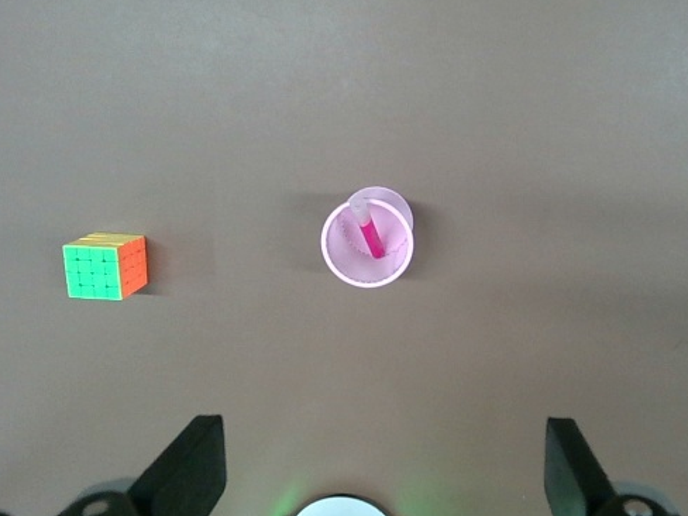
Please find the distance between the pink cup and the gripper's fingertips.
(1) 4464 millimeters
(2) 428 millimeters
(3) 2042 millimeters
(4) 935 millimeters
2

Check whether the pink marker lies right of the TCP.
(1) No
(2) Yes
1

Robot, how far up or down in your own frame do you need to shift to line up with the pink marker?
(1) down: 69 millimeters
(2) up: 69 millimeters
2

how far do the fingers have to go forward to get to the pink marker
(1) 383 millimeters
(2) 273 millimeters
1

